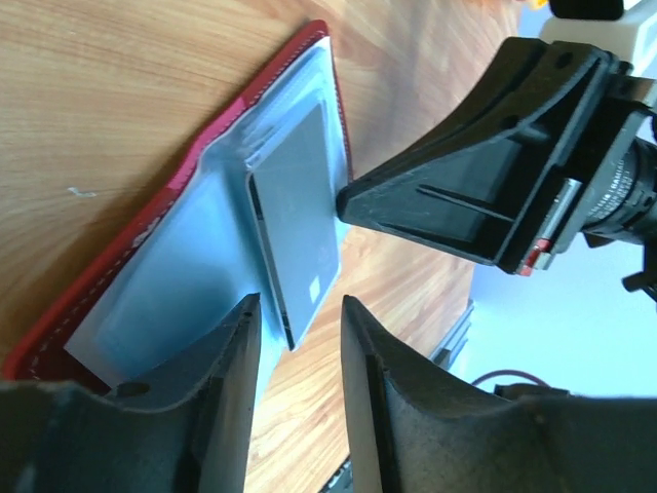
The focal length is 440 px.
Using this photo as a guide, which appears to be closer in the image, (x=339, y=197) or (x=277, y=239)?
(x=277, y=239)

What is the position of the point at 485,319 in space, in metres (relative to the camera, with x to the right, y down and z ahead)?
(0.269, 0.127, 0.778)

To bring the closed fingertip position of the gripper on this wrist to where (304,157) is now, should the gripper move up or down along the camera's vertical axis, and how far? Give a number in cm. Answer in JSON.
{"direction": "up", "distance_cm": 5.1}

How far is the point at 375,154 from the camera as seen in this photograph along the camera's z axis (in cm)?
26.2

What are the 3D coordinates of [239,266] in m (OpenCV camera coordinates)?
(-0.031, 0.007, 0.151)

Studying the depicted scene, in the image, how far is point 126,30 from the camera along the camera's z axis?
10.6 cm

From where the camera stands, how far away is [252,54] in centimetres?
14.9

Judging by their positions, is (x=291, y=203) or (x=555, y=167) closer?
(x=291, y=203)

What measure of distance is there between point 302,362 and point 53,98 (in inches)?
6.70

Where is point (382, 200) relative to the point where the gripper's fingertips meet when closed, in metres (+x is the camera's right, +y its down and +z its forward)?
(0.033, -0.039, 0.048)

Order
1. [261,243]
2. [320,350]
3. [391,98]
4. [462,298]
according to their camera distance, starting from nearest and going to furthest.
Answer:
[261,243]
[320,350]
[391,98]
[462,298]

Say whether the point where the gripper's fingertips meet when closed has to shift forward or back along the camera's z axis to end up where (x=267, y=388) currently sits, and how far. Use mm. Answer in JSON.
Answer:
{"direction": "forward", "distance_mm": 51}

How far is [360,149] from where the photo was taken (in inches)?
9.55

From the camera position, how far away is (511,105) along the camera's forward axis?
0.637 ft

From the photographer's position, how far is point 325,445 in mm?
280

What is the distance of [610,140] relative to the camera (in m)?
0.193

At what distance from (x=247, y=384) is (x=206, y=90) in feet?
0.286

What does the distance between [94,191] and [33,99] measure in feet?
0.080

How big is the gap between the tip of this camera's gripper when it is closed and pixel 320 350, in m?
0.105

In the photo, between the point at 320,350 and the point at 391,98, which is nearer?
the point at 320,350

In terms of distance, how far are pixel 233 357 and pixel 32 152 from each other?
62 mm

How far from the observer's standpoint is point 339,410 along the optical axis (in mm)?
291

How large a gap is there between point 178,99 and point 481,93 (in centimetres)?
14.8

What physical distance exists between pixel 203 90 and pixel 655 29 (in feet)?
0.638

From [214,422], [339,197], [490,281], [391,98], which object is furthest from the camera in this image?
[490,281]

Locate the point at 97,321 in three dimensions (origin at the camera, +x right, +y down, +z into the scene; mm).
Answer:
(-58, 19, 107)

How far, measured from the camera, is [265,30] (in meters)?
0.152
